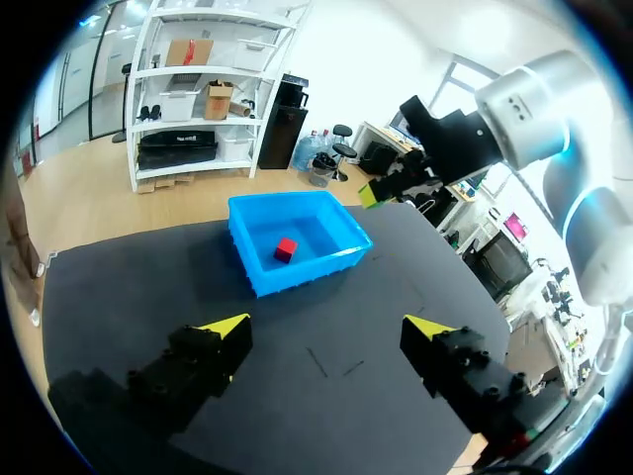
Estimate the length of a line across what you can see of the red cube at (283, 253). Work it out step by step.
Actual span ≈ 4.2 cm
Edge pixels: (280, 261), (290, 239)
Span in the image = sqrt((290 - 280)^2 + (261 - 239)^2) = 24 px
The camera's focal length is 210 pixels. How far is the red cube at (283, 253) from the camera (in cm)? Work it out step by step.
Distance = focal length * actual span / span in the image = 210 * 4.2 / 24 = 36.8 cm
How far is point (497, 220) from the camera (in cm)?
183.6
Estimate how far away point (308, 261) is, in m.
0.296
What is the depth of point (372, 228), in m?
0.562
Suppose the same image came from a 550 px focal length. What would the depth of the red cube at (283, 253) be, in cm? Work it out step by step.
Distance = focal length * actual span / span in the image = 550 * 4.2 / 24 = 96.2 cm
